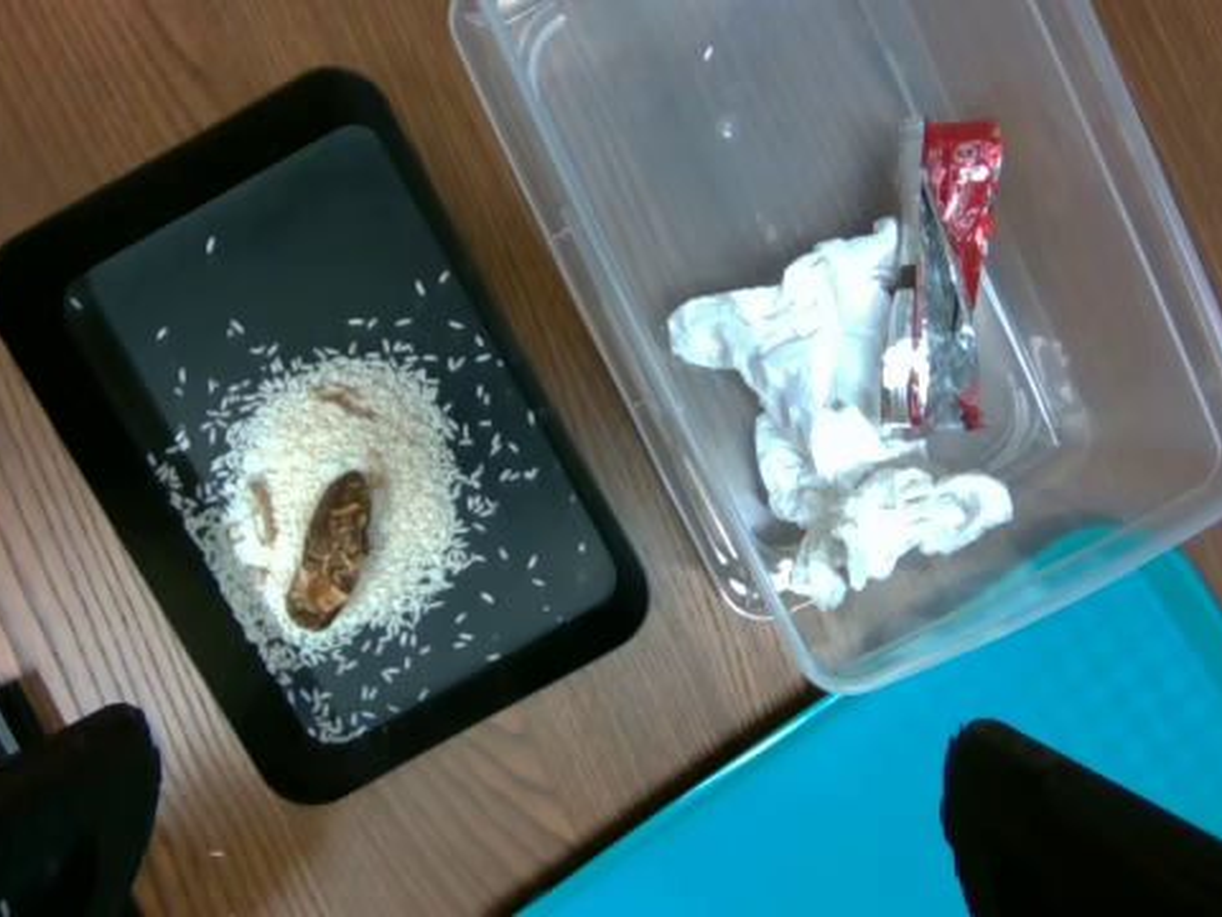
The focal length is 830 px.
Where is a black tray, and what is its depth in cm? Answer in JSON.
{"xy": [294, 187], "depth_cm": 36.8}
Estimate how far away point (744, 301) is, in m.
0.339
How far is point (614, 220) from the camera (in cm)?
37.7
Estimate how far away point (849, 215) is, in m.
0.379
